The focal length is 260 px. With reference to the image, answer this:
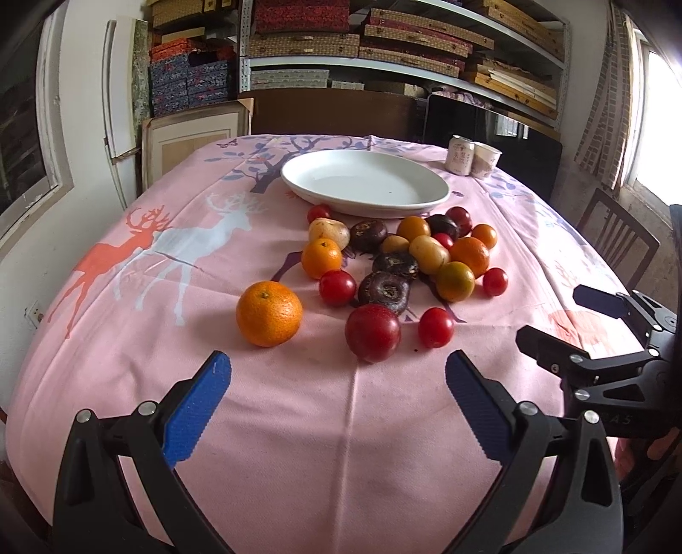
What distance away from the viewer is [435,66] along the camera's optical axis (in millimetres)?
926

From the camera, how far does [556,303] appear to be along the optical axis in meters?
0.23

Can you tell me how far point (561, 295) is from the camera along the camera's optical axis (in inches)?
9.61

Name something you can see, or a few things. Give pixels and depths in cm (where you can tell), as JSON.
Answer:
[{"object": "pink deer-print tablecloth", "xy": [299, 425], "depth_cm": 13.8}, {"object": "wooden chair", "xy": [618, 238]}, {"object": "empty white plate", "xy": [364, 183], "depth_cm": 40.7}, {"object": "red tomato", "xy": [436, 327], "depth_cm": 17.8}, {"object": "dark red plum", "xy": [373, 333], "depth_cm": 16.2}]

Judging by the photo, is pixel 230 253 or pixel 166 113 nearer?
pixel 230 253

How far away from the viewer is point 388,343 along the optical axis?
16.3cm

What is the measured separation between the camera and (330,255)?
0.22 meters

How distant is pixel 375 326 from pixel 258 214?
0.751 feet

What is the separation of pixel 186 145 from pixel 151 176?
27.3 cm

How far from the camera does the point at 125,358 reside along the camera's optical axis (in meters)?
0.15

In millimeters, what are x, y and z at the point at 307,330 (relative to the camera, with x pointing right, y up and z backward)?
(-23, -37, -194)

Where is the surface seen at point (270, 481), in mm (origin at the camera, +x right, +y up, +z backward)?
(-37, -110, -109)

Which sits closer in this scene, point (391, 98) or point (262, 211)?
point (262, 211)

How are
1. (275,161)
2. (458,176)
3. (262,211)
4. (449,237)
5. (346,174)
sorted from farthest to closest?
(458,176) → (275,161) → (346,174) → (262,211) → (449,237)

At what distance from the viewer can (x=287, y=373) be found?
166 mm

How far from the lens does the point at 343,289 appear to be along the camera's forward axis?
8.01 inches

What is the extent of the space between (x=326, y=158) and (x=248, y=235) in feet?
0.81

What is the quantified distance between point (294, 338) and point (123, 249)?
248mm
